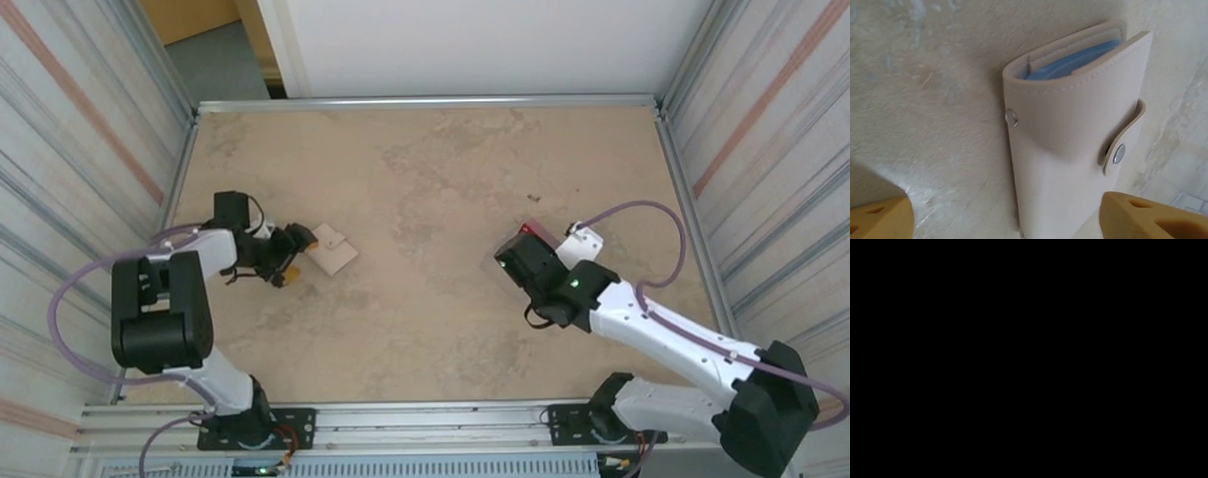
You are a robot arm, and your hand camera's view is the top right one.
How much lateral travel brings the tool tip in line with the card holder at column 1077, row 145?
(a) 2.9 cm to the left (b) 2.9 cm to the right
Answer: b
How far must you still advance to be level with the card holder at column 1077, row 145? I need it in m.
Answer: 0.017 m
